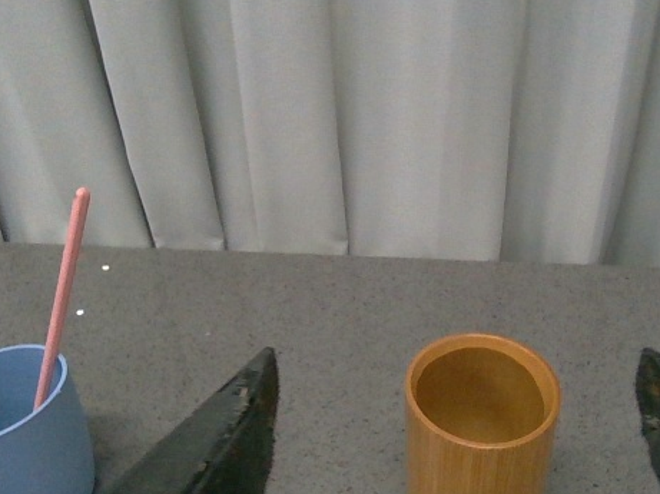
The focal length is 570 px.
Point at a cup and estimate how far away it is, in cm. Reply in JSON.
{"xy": [12, 436], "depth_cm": 31.5}
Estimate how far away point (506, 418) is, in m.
0.349
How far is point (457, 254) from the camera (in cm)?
63.0
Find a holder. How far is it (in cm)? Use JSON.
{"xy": [484, 448], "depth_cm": 28.8}
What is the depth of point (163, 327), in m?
0.537
